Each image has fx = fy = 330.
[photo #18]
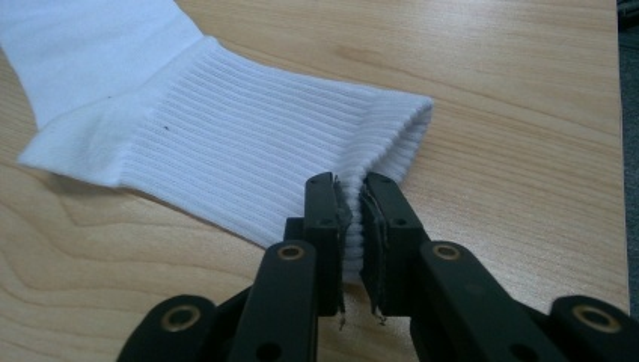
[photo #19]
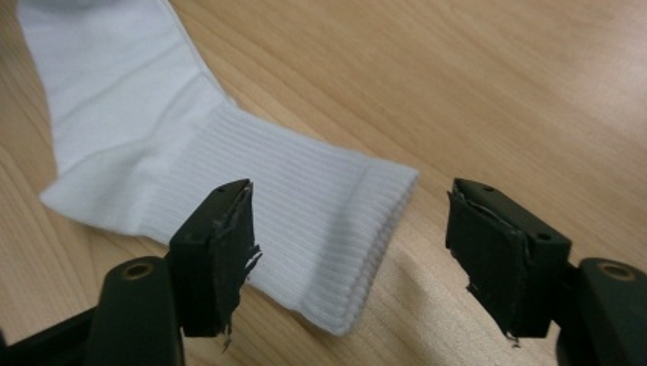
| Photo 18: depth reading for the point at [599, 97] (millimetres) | 132 |
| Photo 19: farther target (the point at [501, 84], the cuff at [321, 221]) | point at [501, 84] |
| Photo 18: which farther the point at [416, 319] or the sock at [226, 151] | sock at [226, 151] |
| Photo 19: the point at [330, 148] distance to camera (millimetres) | 155 |
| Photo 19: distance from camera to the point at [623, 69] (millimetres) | 177 |
